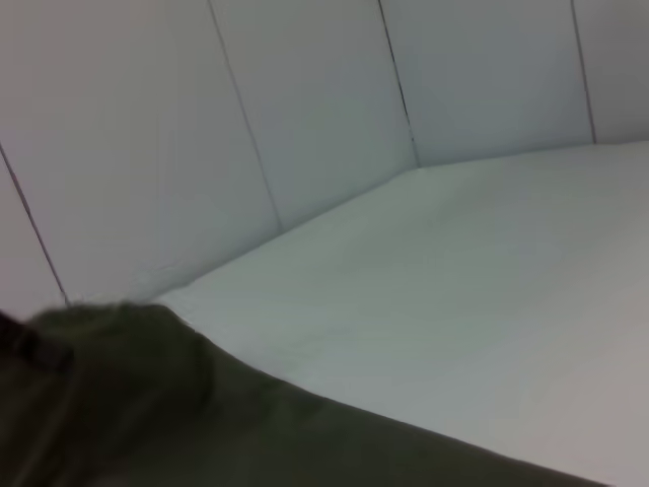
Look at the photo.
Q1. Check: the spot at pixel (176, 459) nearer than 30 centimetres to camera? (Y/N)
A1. N.

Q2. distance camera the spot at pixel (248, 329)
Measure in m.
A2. ~0.690 metres.

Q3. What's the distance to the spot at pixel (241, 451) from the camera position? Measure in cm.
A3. ~43.5 centimetres.

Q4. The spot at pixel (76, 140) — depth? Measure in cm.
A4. ~87.2 centimetres.

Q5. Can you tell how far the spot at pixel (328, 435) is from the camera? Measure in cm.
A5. ~42.1 centimetres.

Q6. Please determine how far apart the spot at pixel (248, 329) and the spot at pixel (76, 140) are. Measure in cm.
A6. ~40.3 centimetres.

